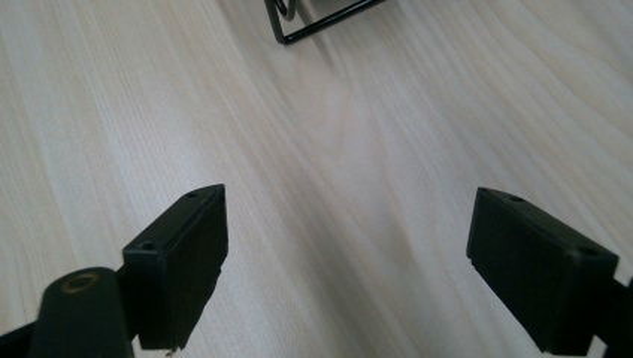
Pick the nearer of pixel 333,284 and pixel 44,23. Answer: Pixel 333,284
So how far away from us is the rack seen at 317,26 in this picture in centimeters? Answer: 16.3 centimeters
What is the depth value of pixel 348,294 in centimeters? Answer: 13.7 centimeters
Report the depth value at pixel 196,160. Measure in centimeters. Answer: 15.4 centimeters
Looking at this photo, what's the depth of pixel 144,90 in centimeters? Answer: 16.4 centimeters
